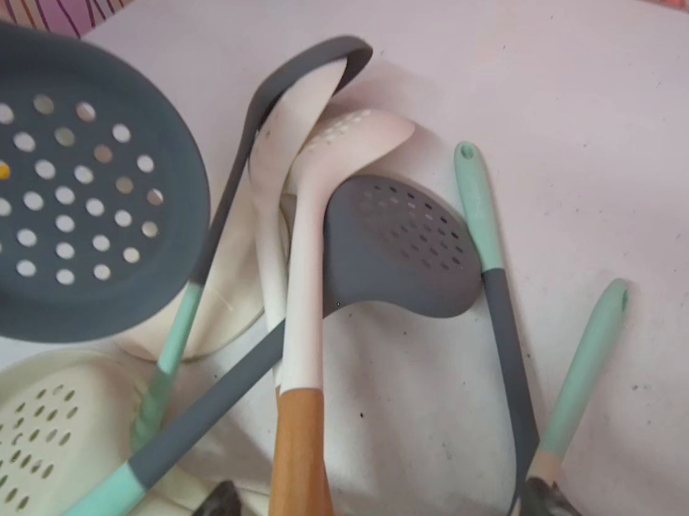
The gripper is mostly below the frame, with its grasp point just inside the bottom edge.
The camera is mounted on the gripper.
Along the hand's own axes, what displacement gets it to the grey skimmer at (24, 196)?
13.7 cm to the left, 3.8 cm up and 9.1 cm forward
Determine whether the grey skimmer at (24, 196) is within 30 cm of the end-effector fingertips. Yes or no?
yes
